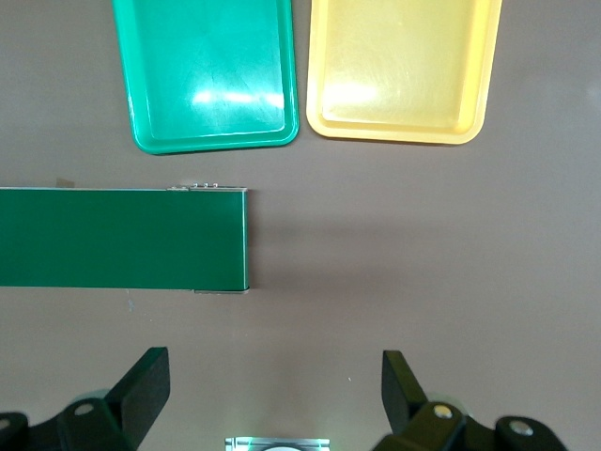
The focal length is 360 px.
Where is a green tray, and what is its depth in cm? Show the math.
Pixel: (209, 75)
Opposite edges: (124, 77), (294, 66)
Apparent size = √((294 - 124)² + (77 - 66)²) = 170 px
Physical size ≈ 25.1 cm
Distance from the camera = focal length × physical size / apparent size = 360 × 25.1 / 170 = 53.2 cm
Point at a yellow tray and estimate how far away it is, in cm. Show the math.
Pixel: (399, 68)
Opposite edges: (308, 65), (490, 72)
Apparent size = √((490 - 308)² + (72 - 65)²) = 182 px
Physical size ≈ 26.6 cm
Distance from the camera = focal length × physical size / apparent size = 360 × 26.6 / 182 = 52.6 cm
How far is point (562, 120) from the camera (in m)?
0.561
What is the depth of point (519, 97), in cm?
55.5
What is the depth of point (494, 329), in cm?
63.6
